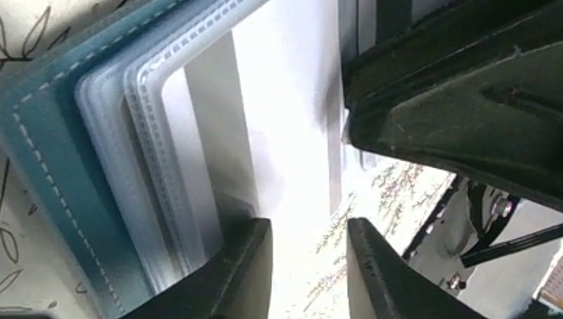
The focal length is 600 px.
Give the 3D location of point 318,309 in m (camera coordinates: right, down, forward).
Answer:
(0.015, 0.058, 0.234)

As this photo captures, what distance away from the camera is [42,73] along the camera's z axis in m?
0.097

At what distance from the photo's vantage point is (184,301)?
0.091 m

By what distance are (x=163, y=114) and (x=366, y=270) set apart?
0.045m

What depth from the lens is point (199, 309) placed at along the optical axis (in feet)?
0.286

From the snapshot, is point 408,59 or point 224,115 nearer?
point 224,115

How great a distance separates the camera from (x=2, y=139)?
9.8 cm

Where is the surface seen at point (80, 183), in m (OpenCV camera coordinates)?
(-0.036, 0.004, 0.111)

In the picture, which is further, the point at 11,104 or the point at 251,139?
the point at 251,139

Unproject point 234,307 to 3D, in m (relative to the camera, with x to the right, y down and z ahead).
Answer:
(-0.007, 0.022, 0.089)

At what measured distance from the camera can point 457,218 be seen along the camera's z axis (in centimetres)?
32.3

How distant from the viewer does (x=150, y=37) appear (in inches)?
4.09

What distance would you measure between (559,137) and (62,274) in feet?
0.407

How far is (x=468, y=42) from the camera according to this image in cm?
14.6

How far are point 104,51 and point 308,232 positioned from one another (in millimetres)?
99

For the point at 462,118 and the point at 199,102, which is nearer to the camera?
the point at 199,102

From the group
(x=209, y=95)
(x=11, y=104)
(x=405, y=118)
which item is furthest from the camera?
(x=405, y=118)

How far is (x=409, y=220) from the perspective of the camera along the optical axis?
0.273 metres

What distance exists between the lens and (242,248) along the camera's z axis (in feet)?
0.388

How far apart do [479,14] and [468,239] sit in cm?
22.6

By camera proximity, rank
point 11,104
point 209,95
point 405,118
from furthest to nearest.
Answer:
1. point 405,118
2. point 209,95
3. point 11,104

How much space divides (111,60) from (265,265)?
0.060 metres
